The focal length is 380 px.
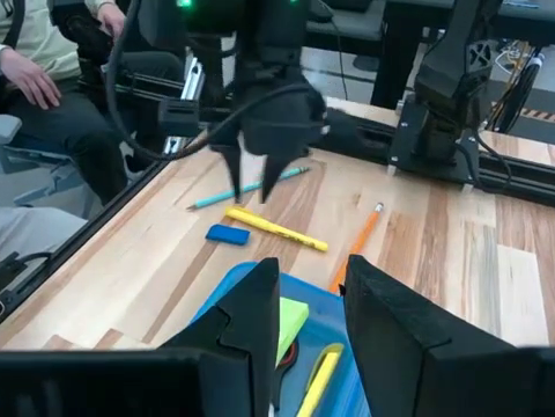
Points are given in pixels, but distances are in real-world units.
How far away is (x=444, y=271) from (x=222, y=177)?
32.1 centimetres

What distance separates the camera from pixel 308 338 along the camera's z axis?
1.175 ft

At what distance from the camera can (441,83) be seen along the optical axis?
0.467 m

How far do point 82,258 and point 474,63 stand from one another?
1.690 feet

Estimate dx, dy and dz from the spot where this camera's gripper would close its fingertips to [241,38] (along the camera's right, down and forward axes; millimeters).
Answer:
(-41, -160, 202)

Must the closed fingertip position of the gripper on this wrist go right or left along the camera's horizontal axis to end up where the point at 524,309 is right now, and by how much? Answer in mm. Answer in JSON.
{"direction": "right", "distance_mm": 257}

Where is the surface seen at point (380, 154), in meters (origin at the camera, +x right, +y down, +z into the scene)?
(0.163, -0.085, 0.591)

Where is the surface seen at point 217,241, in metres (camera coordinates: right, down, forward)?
(-0.072, 0.040, 0.452)

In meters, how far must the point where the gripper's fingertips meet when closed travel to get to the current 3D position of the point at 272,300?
0.032

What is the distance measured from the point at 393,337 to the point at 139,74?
761mm

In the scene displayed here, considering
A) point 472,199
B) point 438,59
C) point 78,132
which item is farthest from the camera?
point 78,132

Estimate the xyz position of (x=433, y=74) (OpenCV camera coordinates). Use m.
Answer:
(0.198, -0.170, 0.474)

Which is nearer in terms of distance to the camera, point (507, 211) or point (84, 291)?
point (84, 291)

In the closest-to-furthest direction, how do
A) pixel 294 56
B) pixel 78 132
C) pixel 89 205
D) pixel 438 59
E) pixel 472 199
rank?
pixel 294 56
pixel 438 59
pixel 472 199
pixel 78 132
pixel 89 205

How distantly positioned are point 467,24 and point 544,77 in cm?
321.4

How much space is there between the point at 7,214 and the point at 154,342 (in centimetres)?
56.4

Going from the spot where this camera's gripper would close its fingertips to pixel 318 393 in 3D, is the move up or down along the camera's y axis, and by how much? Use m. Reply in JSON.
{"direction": "down", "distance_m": 0.137}

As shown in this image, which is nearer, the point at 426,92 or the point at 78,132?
the point at 426,92

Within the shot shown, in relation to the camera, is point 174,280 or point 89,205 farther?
point 89,205

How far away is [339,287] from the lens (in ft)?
1.345

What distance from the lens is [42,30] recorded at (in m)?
1.141

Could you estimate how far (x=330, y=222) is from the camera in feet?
1.607

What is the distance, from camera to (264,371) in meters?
0.073

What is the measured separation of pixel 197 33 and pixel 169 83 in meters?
0.454

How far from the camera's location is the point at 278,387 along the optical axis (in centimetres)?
32.0

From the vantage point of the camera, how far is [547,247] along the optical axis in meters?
0.474

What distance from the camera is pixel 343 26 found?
93.7 cm
